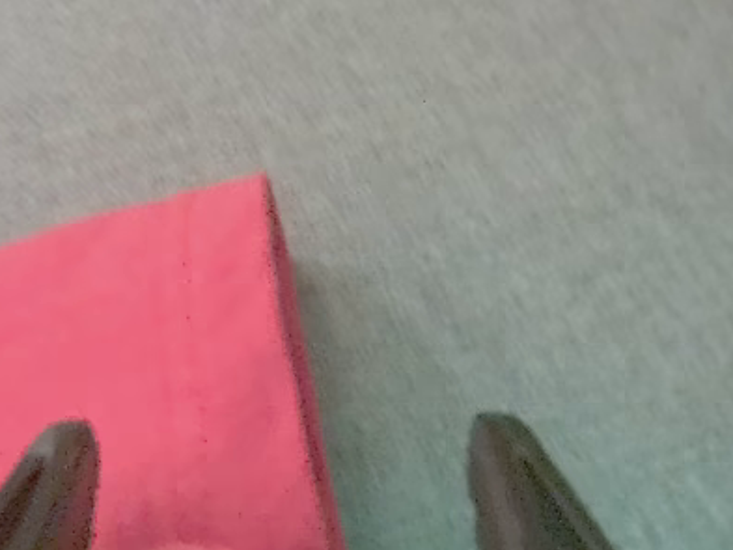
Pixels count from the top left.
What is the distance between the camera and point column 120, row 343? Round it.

Approximately 5 inches

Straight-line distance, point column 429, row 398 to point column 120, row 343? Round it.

Approximately 2 inches

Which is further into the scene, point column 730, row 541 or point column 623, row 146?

Point column 623, row 146

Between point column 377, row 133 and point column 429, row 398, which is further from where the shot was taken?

Point column 377, row 133

